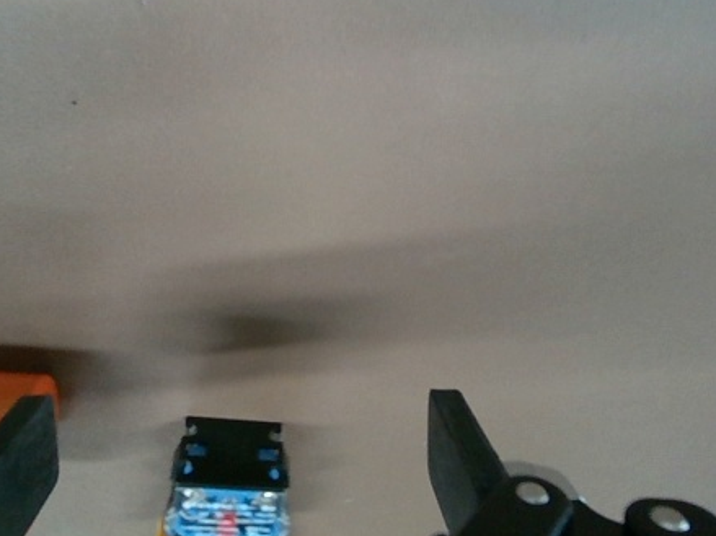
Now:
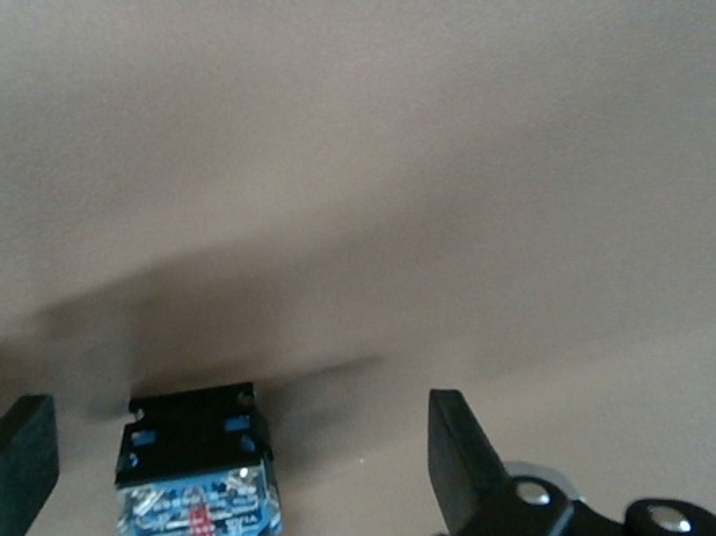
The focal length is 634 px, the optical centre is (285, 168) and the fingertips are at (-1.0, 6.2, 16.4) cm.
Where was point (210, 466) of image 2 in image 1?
[244, 484]
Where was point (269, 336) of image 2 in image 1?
[300, 388]
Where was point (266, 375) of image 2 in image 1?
[293, 420]
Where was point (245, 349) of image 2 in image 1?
[283, 397]
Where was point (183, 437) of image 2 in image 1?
[225, 456]
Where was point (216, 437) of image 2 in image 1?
[250, 462]
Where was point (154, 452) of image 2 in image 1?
[203, 463]
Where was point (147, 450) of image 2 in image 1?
[198, 460]
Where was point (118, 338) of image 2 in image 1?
[191, 368]
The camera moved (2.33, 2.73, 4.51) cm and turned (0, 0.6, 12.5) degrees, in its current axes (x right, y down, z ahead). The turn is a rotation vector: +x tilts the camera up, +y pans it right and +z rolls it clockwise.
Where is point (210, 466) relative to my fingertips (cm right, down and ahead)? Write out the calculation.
Match in image 1: (244, 484)
Lens distortion: small
Corrected for the turn = (244, 484) rotated by (0, -0.6, -12.5) degrees = (307, 486)
Disparity in x = 307 − 210 = 97 px
Pixels from centre = 307 − 285 = 22 px
Depth = (focal length × move right − pixels from centre × move ahead) ÷ disparity = (634 × 2.33 − 22 × 4.51) ÷ 97 = (1477.22 − 99.22) ÷ 97 = 1378 ÷ 97 = 14.2 cm
Right of the camera = (x − centre x) × depth ÷ focal length = (210 − 285) × 14.2 ÷ 634 = -1.7 cm
Down from the camera = (y − centre y) × depth ÷ focal length = (466 − 168) × 14.2 ÷ 634 = 6.7 cm
Offset = (right, down, depth) − fingertips = (-1.7, 6.7, 14.2) − (-1.0, 6.2, 16.4) = (-0.7, 0.5, -2.2) cm
Is that point where the fingertips would close? yes
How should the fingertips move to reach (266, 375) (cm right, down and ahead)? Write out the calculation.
Match in image 1: (293, 420)
Lens distortion: small
Corrected for the turn = (293, 420) rotated by (0, -0.6, -12.5) degrees = (341, 413)
Disparity in x = 341 − 266 = 75 px
Pixels from centre = 341 − 285 = 56 px
Depth = (focal length × move right − pixels from centre × move ahead) ÷ disparity = (634 × 2.33 − 56 × 4.51) ÷ 75 = (1477.22 − 252.56) ÷ 75 = 1224.66 ÷ 75 = 16.3 cm
Right of the camera = (x − centre x) × depth ÷ focal length = (266 − 285) × 16.3 ÷ 634 = -0.5 cm
Down from the camera = (y − centre y) × depth ÷ focal length = (375 − 168) × 16.3 ÷ 634 = 5.3 cm
Offset = (right, down, depth) − fingertips = (-0.5, 5.3, 16.3) − (-1.0, 6.2, 16.4) = (0.5, -0.9, -0.1) cm
Is that point where the fingertips would close? yes
